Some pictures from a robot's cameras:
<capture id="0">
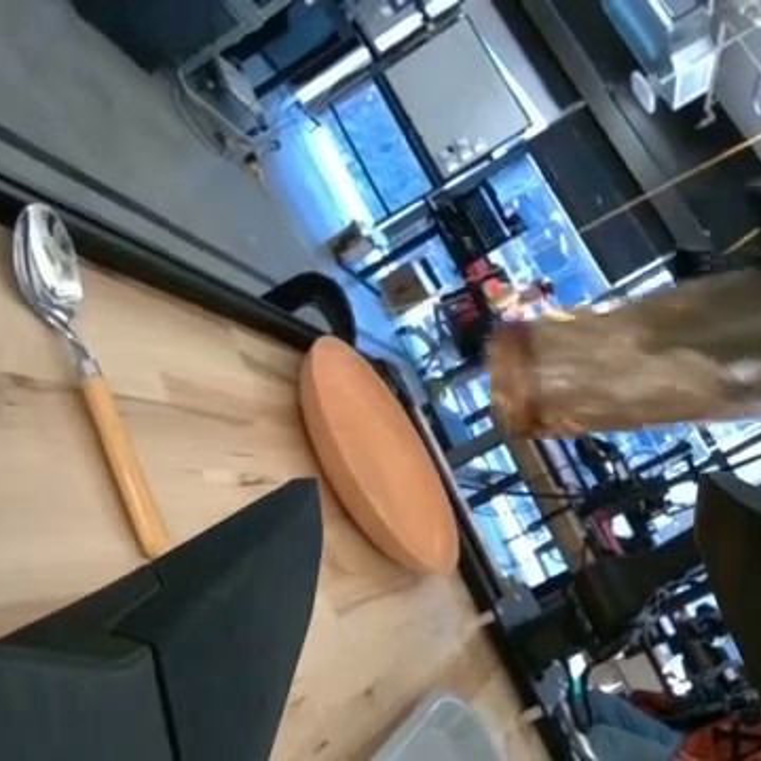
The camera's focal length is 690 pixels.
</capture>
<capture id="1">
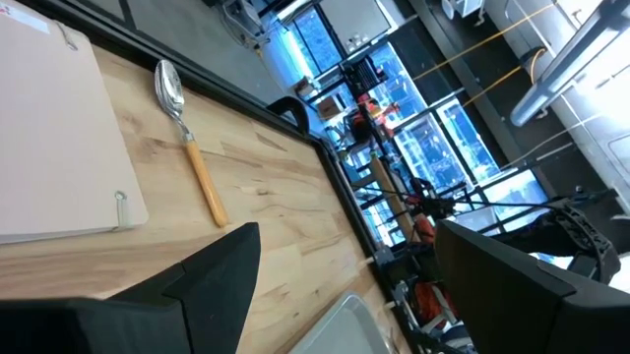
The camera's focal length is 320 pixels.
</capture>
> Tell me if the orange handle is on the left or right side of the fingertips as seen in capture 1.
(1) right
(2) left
(2) left
